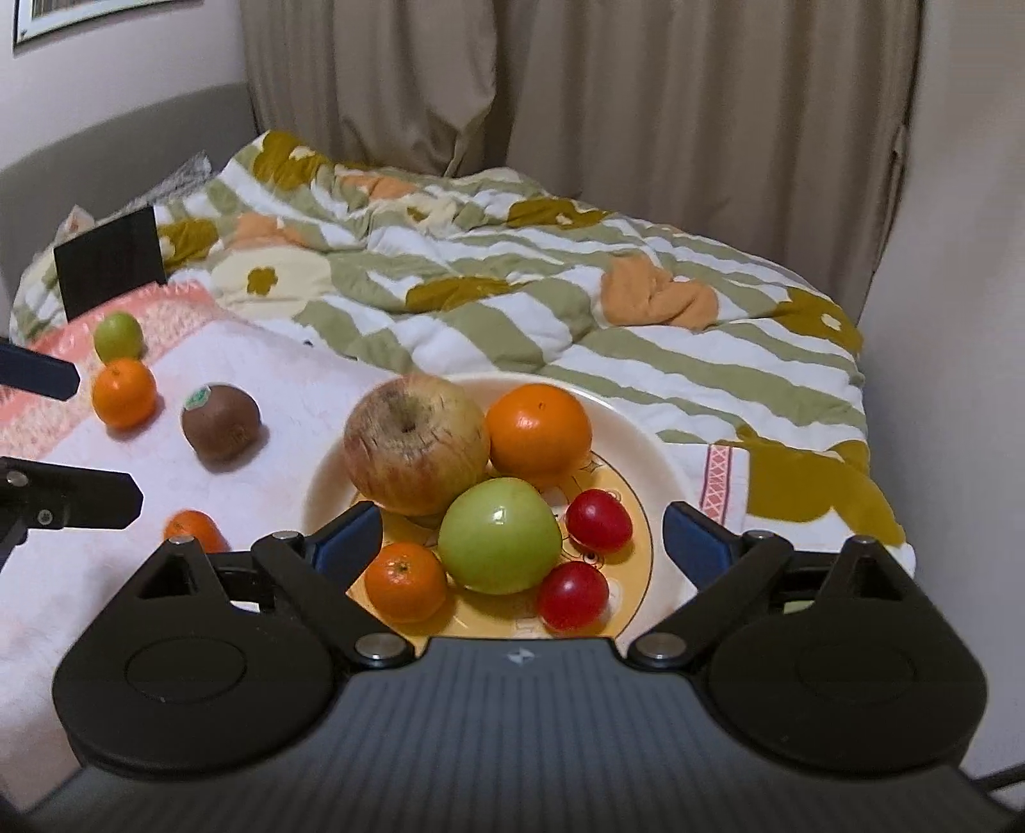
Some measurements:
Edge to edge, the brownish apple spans 2.7 in.
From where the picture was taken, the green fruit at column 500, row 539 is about 7.4 in away.
